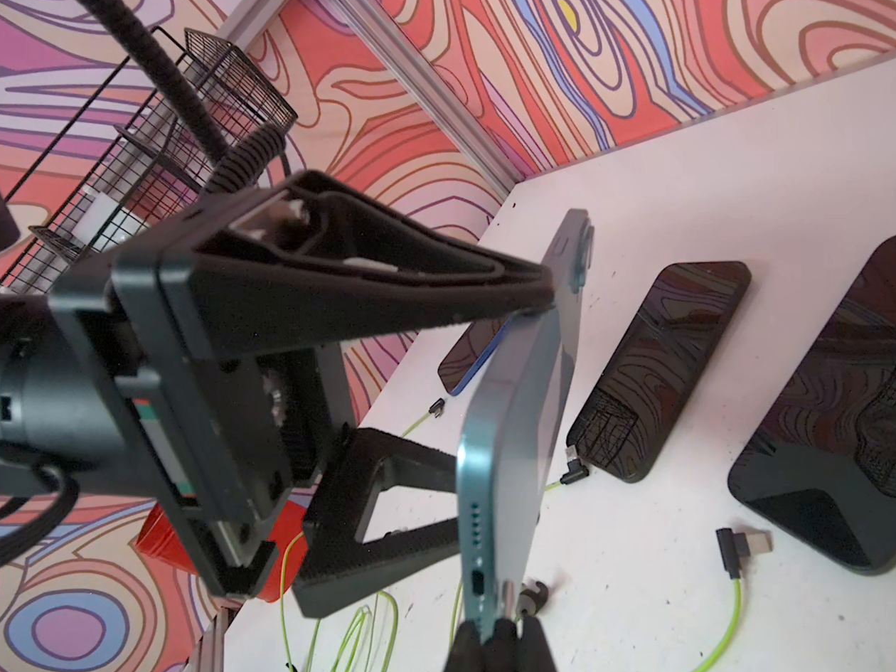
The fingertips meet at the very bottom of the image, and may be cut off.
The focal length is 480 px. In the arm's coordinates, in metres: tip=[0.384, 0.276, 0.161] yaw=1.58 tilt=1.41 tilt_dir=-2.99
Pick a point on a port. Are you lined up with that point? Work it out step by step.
Port: pixel (476, 580)
Spot straight below the gripper: (507, 644)
Offset right in the image ≈ 0.003 m
Offset up in the image ≈ 0.006 m
Image right, in the arm's axes = (cos(yaw), sin(yaw)) = (cos(1.58), sin(1.58)) = (-0.009, 1.000)
Image up, in the arm's axes = (-sin(yaw), cos(yaw)) = (-1.000, -0.009)
Move = offset right × image right + offset up × image up = 0.003 × (-0.009, 1.000) + 0.006 × (-1.000, -0.009) = (-0.006, 0.003) m
New position = tip + move = (0.384, 0.276) + (-0.006, 0.003) = (0.378, 0.279) m
Distance to move = √((-0.006)² + 0.003²) = 0.007 m
Lined up (within 0.02 m)? 0.007 < 0.02, so yes
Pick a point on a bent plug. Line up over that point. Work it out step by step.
Bent plug: pixel (572, 471)
Spot straight below the gripper: (507, 644)
Offset right in the image ≈ -0.063 m (measured in the arm's xy plane; from this camera angle, the point appears right of the landing spot)
Offset up in the image ≈ 0.166 m
Image right, in the arm's axes = (cos(yaw), sin(yaw)) = (cos(1.58), sin(1.58)) = (-0.009, 1.000)
Image up, in the arm's axes = (-sin(yaw), cos(yaw)) = (-1.000, -0.009)
Move = offset right × image right + offset up × image up = -0.063 × (-0.009, 1.000) + 0.166 × (-1.000, -0.009) = (-0.165, -0.064) m
New position = tip + move = (0.384, 0.276) + (-0.165, -0.064) = (0.219, 0.212) m
Distance to move = √((-0.165)² + (-0.064)²) = 0.177 m
Lined up to begin with (within 0.02 m)? 0.177 ≥ 0.02, so no
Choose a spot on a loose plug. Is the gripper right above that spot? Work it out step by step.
Loose plug: pixel (735, 547)
Spot straight below the gripper: (507, 644)
Offset right in the image ≈ 0.017 m
Offset up in the image ≈ 0.080 m
Image right, in the arm's axes = (cos(yaw), sin(yaw)) = (cos(1.58), sin(1.58)) = (-0.009, 1.000)
Image up, in the arm's axes = (-sin(yaw), cos(yaw)) = (-1.000, -0.009)
Move = offset right × image right + offset up × image up = 0.017 × (-0.009, 1.000) + 0.080 × (-1.000, -0.009) = (-0.080, 0.016) m
New position = tip + move = (0.384, 0.276) + (-0.080, 0.016) = (0.304, 0.292) m
Distance to move = √((-0.080)² + 0.016²) = 0.082 m
Lined up (within 0.02 m)? 0.082 ≥ 0.02, so no
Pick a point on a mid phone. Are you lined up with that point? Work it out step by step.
Mid phone: pixel (665, 367)
Spot straight below the gripper: (507, 644)
Offset right in the image ≈ 0.017 m
Offset up in the image ≈ 0.198 m
Image right, in the arm's axes = (cos(yaw), sin(yaw)) = (cos(1.58), sin(1.58)) = (-0.009, 1.000)
Image up, in the arm's axes = (-sin(yaw), cos(yaw)) = (-1.000, -0.009)
Move = offset right × image right + offset up × image up = 0.017 × (-0.009, 1.000) + 0.198 × (-1.000, -0.009) = (-0.198, 0.015) m
New position = tip + move = (0.384, 0.276) + (-0.198, 0.015) = (0.186, 0.291) m
Distance to move = √((-0.198)² + 0.015²) = 0.199 m
Lined up (within 0.02 m)? 0.199 ≥ 0.02, so no
